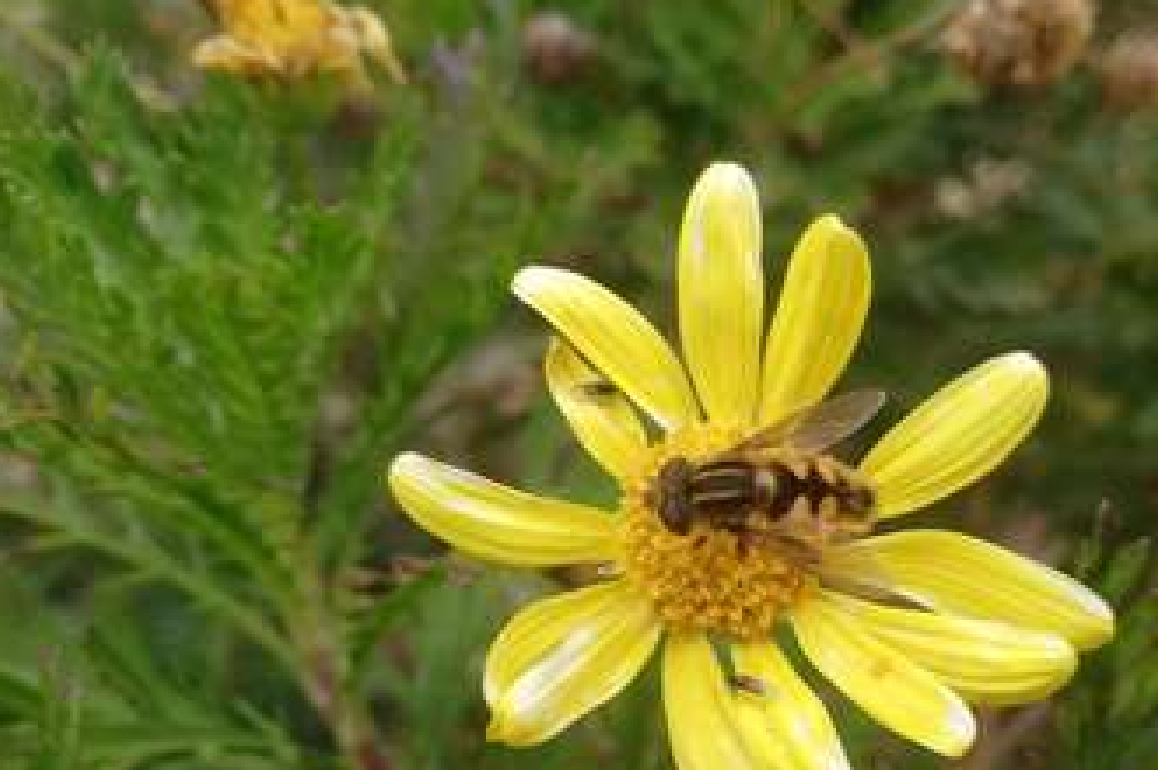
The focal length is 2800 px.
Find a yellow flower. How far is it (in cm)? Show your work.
Location: (746, 579)
Endpoints: (516, 292), (970, 740)
Size in the image = √((970 − 516)² + (740 − 292)²) = 638 px
Physical size ≈ 4.0 cm
Depth = focal length × physical size / size in the image = 2800 × 4.0 / 638 = 17.6 cm
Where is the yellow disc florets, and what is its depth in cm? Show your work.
Location: (704, 554)
Endpoints: (641, 467), (764, 635)
Size in the image = √((764 − 641)² + (635 − 467)²) = 208 px
Physical size ≈ 1.3 cm
Depth = focal length × physical size / size in the image = 2800 × 1.3 / 208 = 17.5 cm
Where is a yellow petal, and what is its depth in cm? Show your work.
Location: (981, 582)
Endpoints: (830, 547), (1114, 621)
Size in the image = √((1114 − 830)² + (621 − 547)²) = 293 px
Physical size ≈ 1.8 cm
Depth = focal length × physical size / size in the image = 2800 × 1.8 / 293 = 17.2 cm
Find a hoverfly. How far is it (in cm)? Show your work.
Location: (778, 481)
Endpoints: (652, 509), (879, 407)
Size in the image = √((879 − 652)² + (509 − 407)²) = 249 px
Physical size ≈ 1.5 cm
Depth = focal length × physical size / size in the image = 2800 × 1.5 / 249 = 16.9 cm
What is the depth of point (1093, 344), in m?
0.24
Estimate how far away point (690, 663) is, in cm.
17.4
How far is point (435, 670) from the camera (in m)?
0.20
